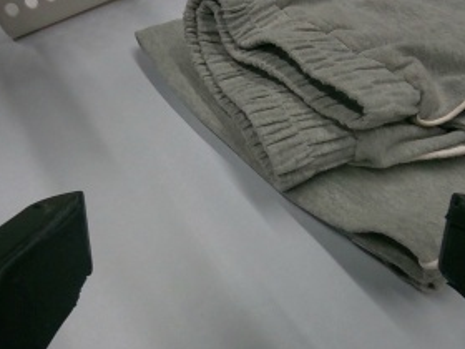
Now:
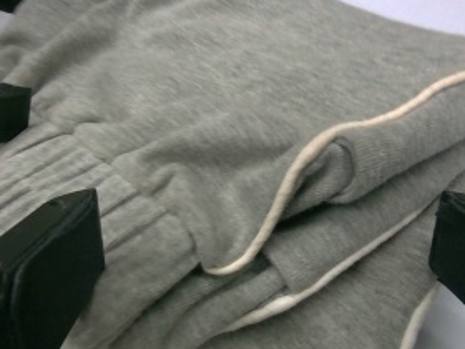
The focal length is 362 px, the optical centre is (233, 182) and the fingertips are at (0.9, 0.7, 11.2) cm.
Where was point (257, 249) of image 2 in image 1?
[457, 113]
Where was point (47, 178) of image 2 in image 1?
[323, 45]
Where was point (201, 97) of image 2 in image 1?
[409, 39]
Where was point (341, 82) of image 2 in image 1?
out of view
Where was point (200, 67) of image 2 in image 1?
[399, 27]
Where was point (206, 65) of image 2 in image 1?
[404, 27]
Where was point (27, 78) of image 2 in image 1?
out of view
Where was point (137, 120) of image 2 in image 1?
[371, 36]
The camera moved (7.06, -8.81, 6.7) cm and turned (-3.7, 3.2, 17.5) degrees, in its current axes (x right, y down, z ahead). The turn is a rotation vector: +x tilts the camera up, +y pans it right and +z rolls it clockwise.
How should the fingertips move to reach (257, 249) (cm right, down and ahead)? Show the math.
Same point in image 1: (457, 113)
Lens distortion: small
Without the rotation = (457, 113) rotated by (3.7, -3.2, -17.5) degrees = (400, 30)
Disparity in y = 30 - 249 = -219 px
Pixels from centre = 30 - 182 = -152 px
Depth = (focal length * move down - pixels from centre * move ahead) / disparity = (362 * (-8.81) - (-152) * 6.7) / (-219) = (-3189.22 - (-1018.4)) / (-219) = -2170.82 / (-219) = 9.9 cm
Right of the camera = (x - centre x) * depth / focal length = (257 - 233) * 9.9 / 362 = 0.7 cm
Down from the camera = (y - centre y) * depth / focal length = (249 - 182) * 9.9 / 362 = 1.8 cm
From the fingertips = (right, down, depth) - fingertips = (0.7, 1.8, 9.9) - (0.9, 0.7, 11.2) = (-0.2, 1.1, -1.3) cm
Between the fingers? yes
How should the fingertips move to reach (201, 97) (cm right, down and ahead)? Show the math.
Same point in image 1: (409, 39)
Lens distortion: small
Without the rotation = (409, 39) rotated by (3.7, -3.2, -17.5) degrees = (336, -29)
Disparity in x = 336 - 201 = 135 px
Pixels from centre = 336 - 233 = 103 px
Depth = (focal length * move right - pixels from centre * move ahead) / disparity = (362 * 7.06 - 103 * 6.7) / 135 = (2555.72 - 690.1) / 135 = 1865.62 / 135 = 13.8 cm
Right of the camera = (x - centre x) * depth / focal length = (201 - 233) * 13.8 / 362 = -1.2 cm
Down from the camera = (y - centre y) * depth / focal length = (97 - 182) * 13.8 / 362 = -3.2 cm
From the fingertips = (right, down, depth) - fingertips = (-1.2, -3.2, 13.8) - (0.9, 0.7, 11.2) = (-2.1, -3.9, 2.6) cm
Between the fingers? no
